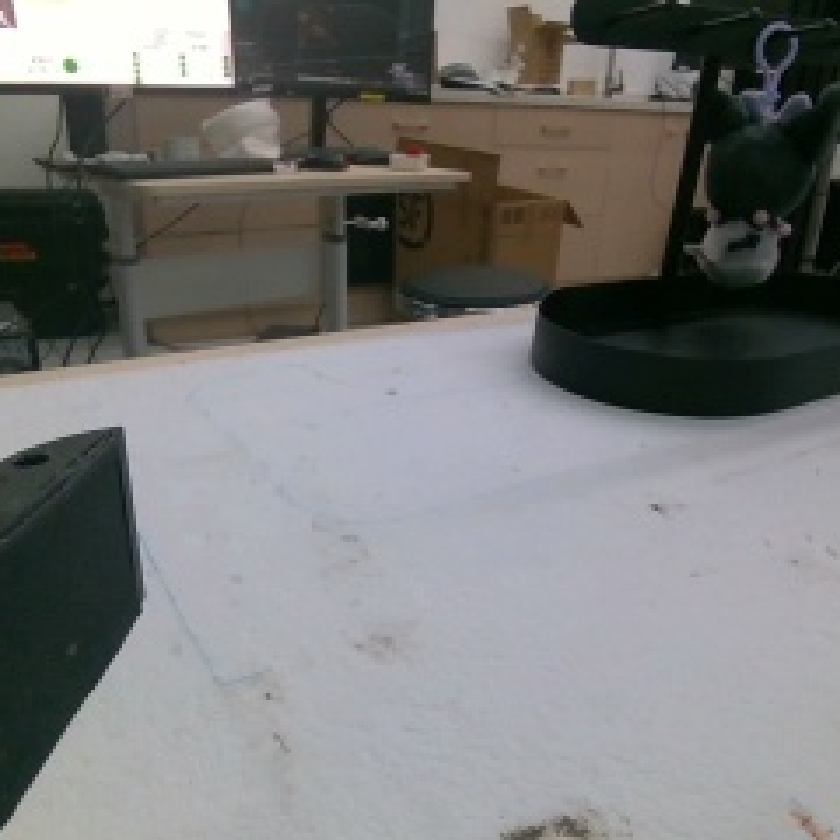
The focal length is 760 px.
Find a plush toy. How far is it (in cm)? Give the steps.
Position in the image: (771, 145)
Edges: (712, 150), (807, 195)
Size in the image = sqrt((807 - 712)^2 + (195 - 150)^2) = 105 px
Real size ≈ 6.4 cm
Distance from the camera = focal length * real size / size in the image = 760 * 6.4 / 105 = 46.3 cm
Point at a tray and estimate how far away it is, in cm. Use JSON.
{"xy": [754, 362], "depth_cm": 36.3}
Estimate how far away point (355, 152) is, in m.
1.900
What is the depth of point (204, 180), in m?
1.468
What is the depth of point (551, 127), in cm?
264.8
